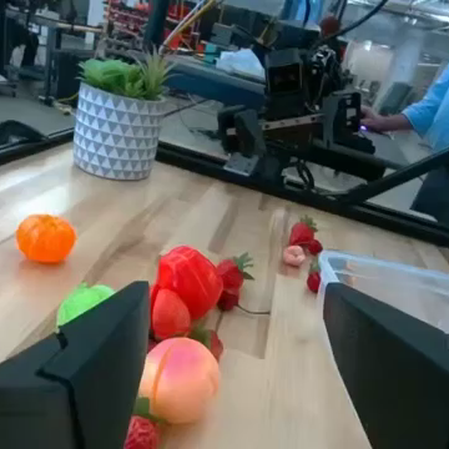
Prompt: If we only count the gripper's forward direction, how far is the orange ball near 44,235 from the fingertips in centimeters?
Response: 24.8 centimetres

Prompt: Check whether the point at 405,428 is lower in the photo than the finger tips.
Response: Yes

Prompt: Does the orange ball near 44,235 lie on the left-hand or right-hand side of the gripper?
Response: Left

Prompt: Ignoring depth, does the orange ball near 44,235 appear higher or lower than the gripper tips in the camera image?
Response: Higher

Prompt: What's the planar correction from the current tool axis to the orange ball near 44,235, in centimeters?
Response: 15.5 centimetres to the left / 7.6 centimetres down

